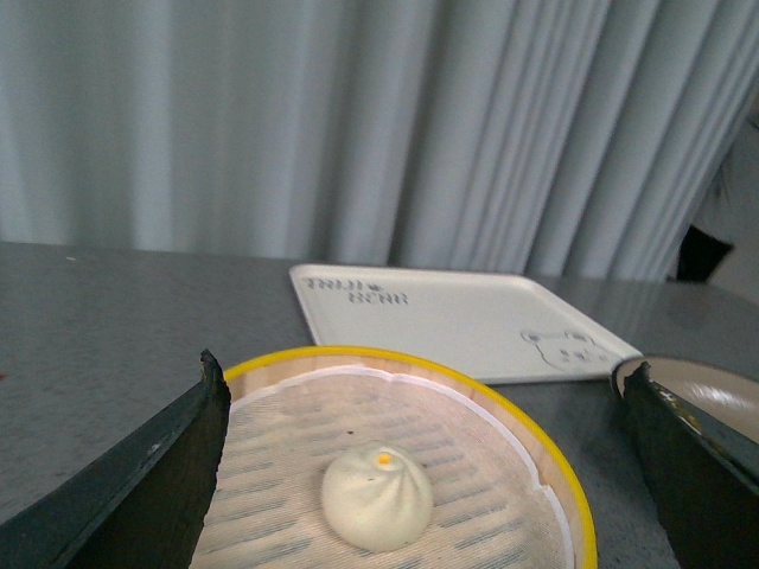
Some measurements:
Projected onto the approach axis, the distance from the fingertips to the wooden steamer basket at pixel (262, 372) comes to 163 mm.
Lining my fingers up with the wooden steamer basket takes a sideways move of 84 mm to the left.
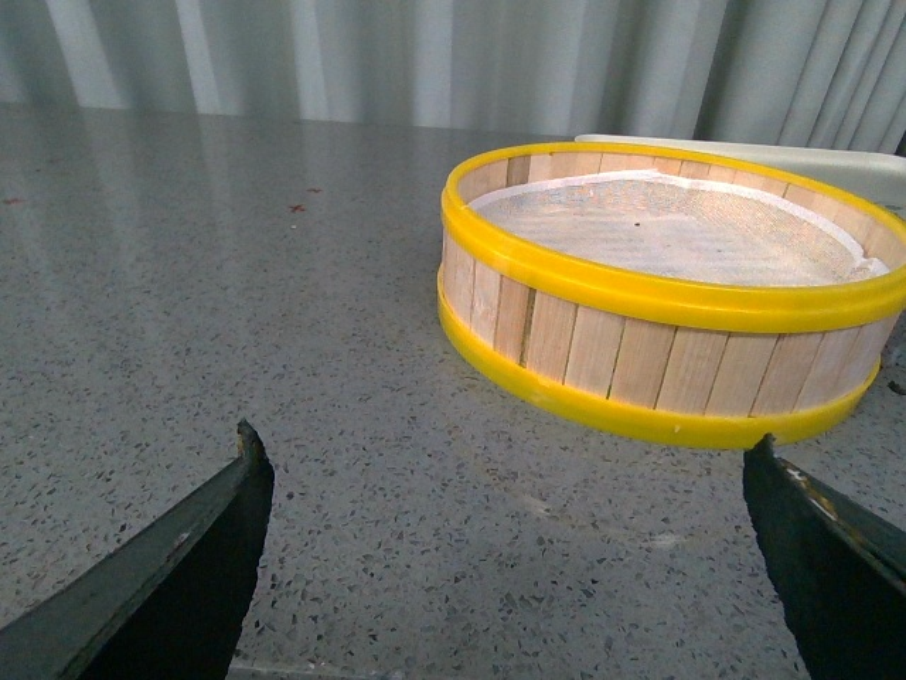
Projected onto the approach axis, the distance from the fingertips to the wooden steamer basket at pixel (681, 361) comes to 95 mm.
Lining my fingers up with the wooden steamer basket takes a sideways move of 73 mm to the right.
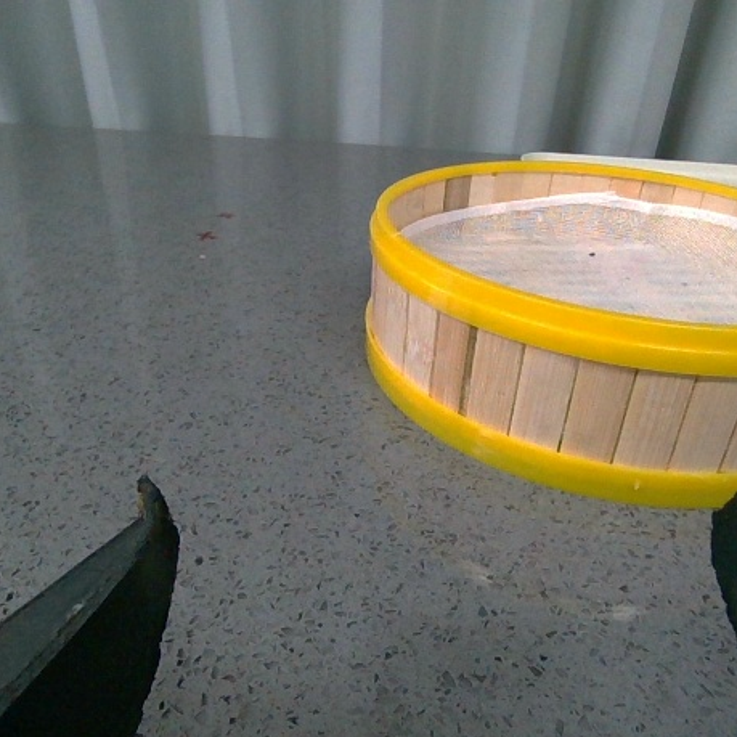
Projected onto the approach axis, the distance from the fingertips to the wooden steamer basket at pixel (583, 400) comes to 100 mm.
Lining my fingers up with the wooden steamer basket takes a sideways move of 56 mm to the right.
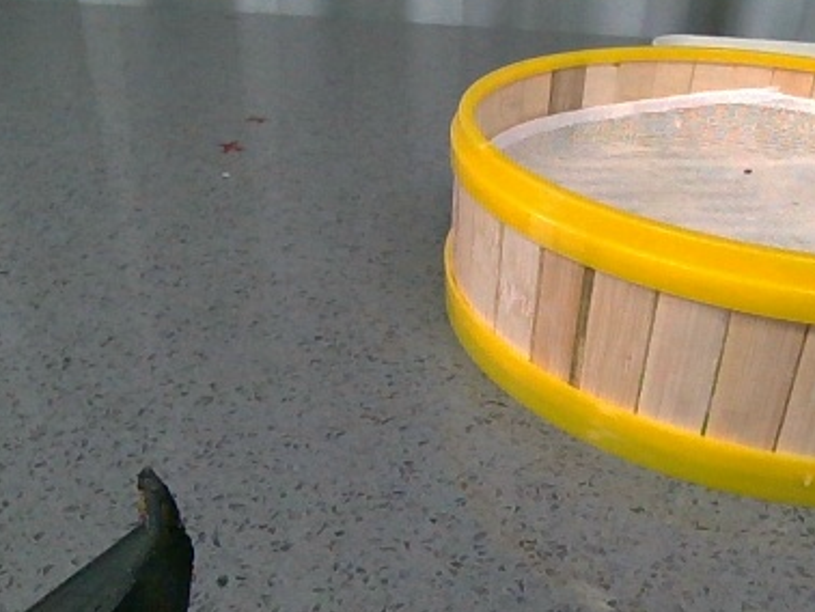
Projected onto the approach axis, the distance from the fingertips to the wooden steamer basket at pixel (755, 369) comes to 99 mm.
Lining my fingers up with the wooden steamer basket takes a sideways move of 61 mm to the right.
